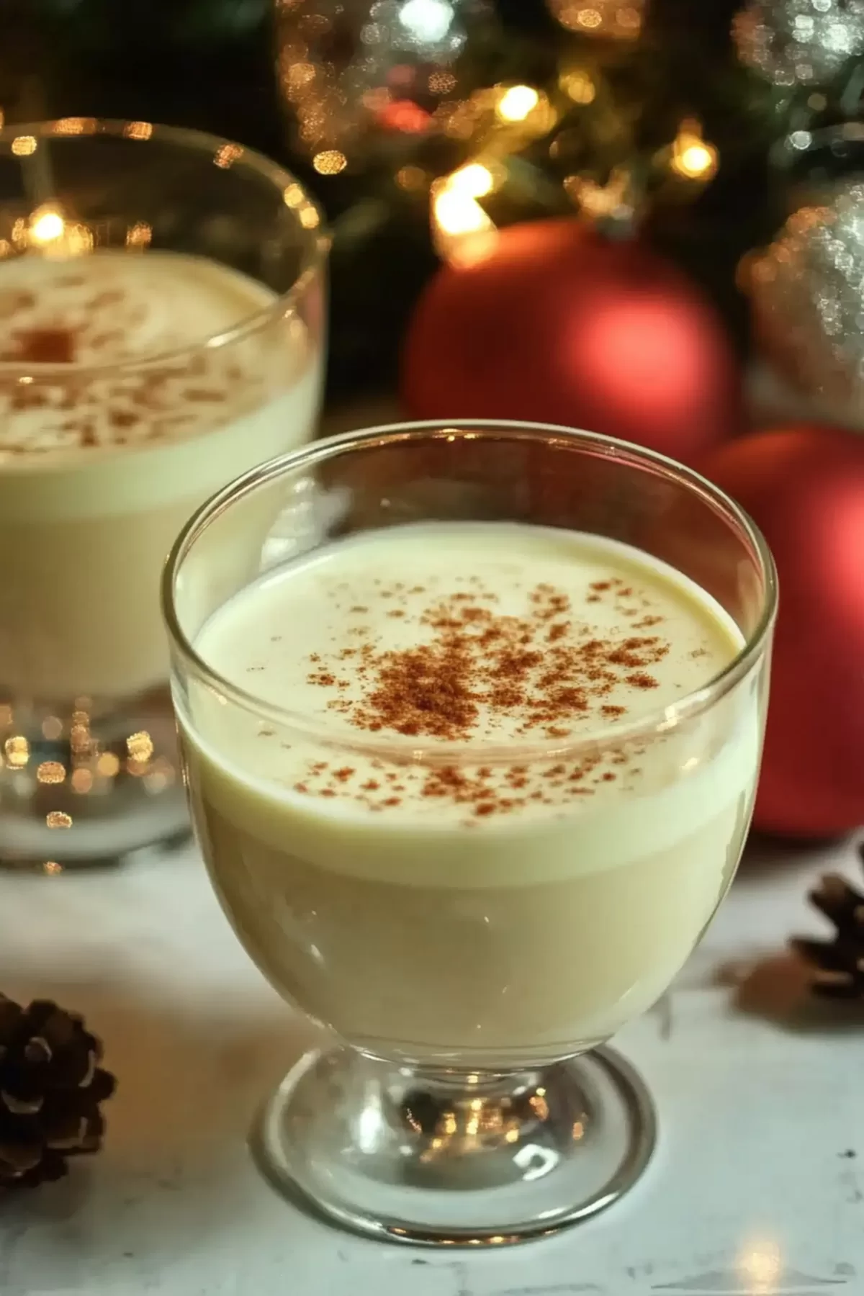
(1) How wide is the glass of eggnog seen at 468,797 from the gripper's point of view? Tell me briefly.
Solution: It measures about 83 mm.
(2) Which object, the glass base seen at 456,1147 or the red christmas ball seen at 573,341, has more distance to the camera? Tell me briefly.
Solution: The red christmas ball, it's more distant.
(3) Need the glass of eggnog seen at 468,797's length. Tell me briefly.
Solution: Looks like 123 mm.
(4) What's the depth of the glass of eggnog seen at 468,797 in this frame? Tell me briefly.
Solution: Looks like 373 mm.
